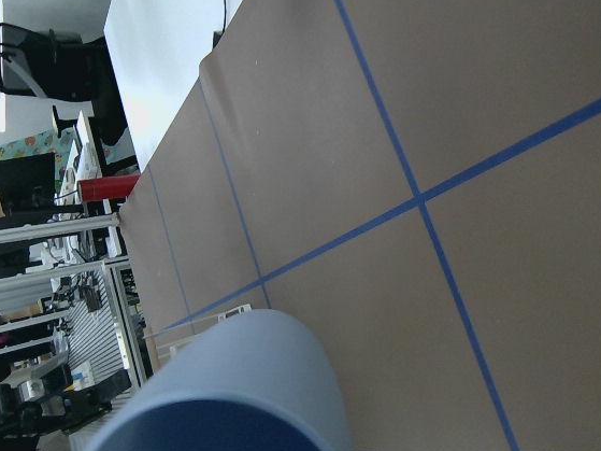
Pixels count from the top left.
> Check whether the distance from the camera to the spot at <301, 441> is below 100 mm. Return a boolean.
false
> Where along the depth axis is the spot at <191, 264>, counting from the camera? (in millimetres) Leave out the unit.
1107
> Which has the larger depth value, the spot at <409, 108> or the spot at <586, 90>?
spot at <409, 108>
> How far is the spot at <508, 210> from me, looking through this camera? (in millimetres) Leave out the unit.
439
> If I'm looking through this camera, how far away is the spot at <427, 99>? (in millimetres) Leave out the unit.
491
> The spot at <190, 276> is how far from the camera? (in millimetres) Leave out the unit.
1120
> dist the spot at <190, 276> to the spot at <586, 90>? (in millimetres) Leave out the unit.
908
